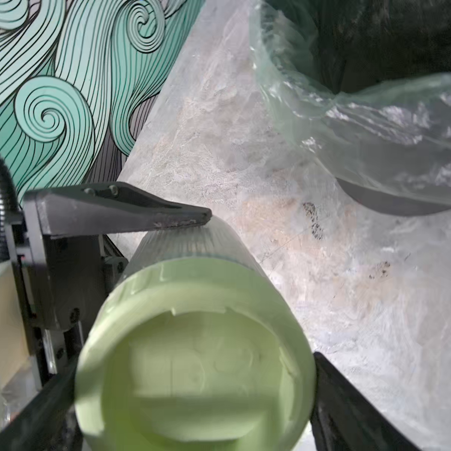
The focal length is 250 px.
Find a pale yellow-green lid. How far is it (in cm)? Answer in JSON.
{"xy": [197, 370], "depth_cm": 8.4}
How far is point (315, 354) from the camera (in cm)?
9.3
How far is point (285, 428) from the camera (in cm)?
8.1
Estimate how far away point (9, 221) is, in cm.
13.0
